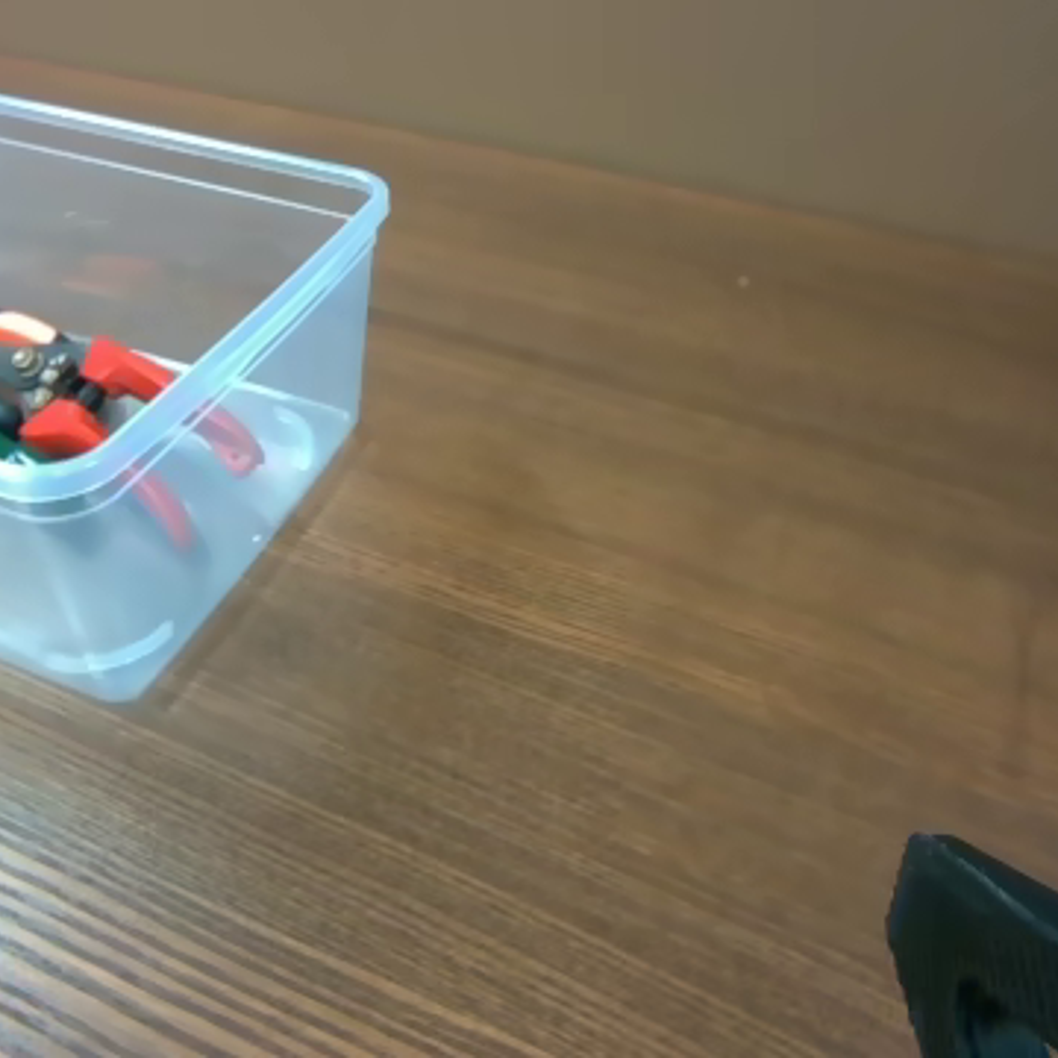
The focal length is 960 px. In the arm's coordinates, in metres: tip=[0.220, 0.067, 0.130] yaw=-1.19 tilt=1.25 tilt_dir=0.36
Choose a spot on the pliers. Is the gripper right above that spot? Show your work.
Pliers: at (13, 365)
Where the gripper would land: below the image
Error right in the image ≈ -0.159 m
Error up in the image ≈ 0.274 m
Image right, in the arm's axes = (cos(yaw), sin(yaw)) = (cos(-1.19), sin(-1.19)) = (0.372, -0.928)
Image up, in the arm's axes = (-sin(yaw), cos(yaw)) = (0.928, 0.372)
Move = error right * image right + error up * image up = -0.159 * (0.372, -0.928) + 0.274 * (0.928, 0.372) = (0.195, 0.249) m
Target = tip + move = (0.220, 0.067) + (0.195, 0.249) = (0.415, 0.316) m
Length of the move = sqrt(0.195^2 + 0.249^2) = 0.316 m
Lined up (within 0.02 m)? 0.316 >= 0.02, so no
